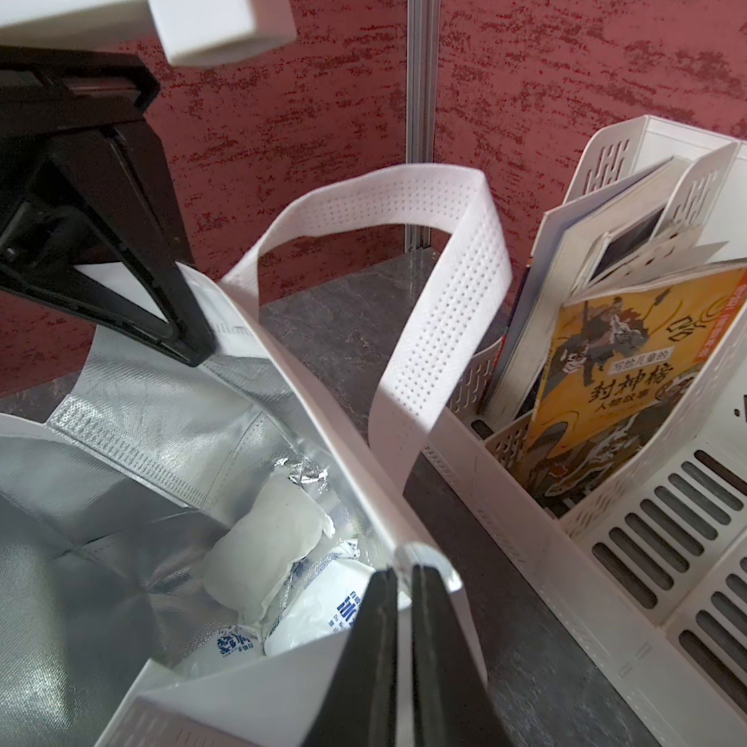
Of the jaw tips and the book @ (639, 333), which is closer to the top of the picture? the book @ (639, 333)
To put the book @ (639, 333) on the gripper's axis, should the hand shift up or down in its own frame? down
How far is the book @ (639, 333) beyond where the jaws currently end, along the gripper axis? 22 centimetres
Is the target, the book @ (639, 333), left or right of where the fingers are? right
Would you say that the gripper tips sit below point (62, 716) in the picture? no
